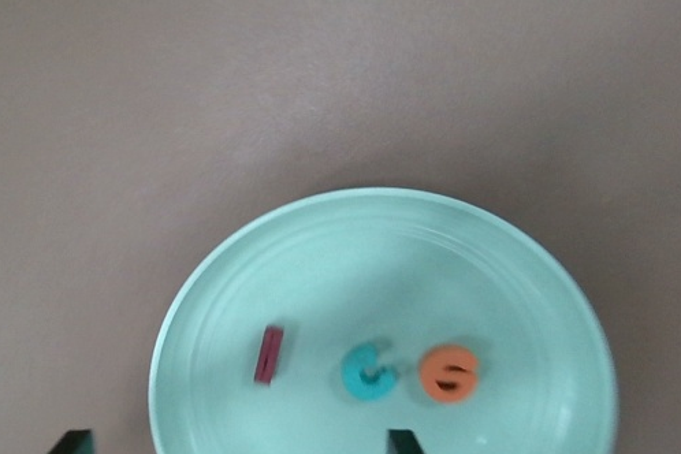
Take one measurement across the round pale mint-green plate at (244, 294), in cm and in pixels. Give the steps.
True size: about 19.3 cm
Edge pixels: (150, 412), (604, 337)
Apparent size = sqrt((604 - 150)^2 + (412 - 337)^2) = 460 px
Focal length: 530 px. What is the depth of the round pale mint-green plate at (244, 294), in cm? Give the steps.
Distance = focal length * true size / apparent size = 530 * 19.3 / 460 = 22.2 cm
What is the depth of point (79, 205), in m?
0.247
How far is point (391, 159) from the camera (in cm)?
23.2
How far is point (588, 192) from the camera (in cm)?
22.8
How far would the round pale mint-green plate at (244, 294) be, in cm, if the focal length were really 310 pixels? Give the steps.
Distance = focal length * true size / apparent size = 310 * 19.3 / 460 = 13.0 cm
